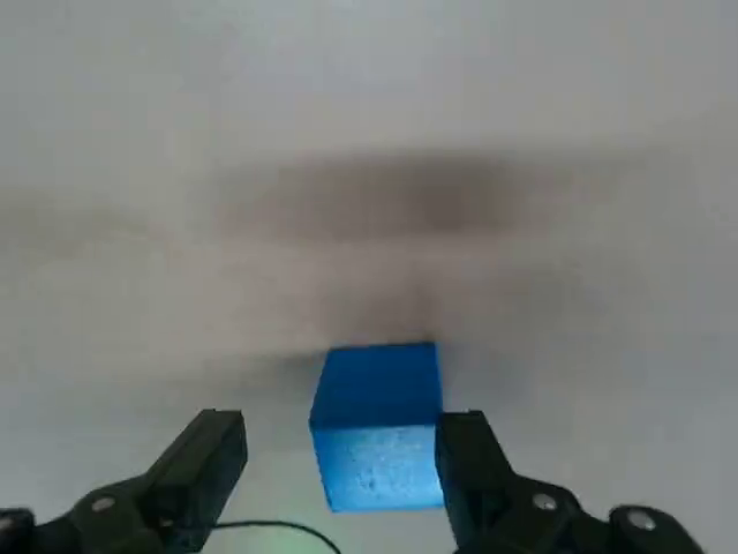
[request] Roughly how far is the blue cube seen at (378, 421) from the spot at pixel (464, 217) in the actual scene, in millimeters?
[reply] 84
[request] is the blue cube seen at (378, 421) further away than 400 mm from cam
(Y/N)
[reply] N
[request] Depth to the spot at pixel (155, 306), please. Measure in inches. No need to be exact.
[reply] 8
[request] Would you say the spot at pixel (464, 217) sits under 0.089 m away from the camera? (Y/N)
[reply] N
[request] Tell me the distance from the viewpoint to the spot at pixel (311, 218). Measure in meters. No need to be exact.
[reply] 0.18
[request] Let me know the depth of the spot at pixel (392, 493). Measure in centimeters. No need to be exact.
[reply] 17
